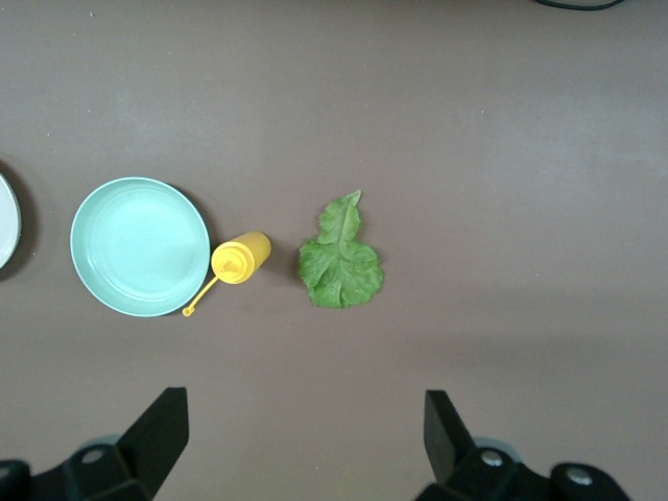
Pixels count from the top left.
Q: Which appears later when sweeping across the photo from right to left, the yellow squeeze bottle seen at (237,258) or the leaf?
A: The yellow squeeze bottle.
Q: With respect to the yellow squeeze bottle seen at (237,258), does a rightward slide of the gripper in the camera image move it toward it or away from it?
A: Away from it.
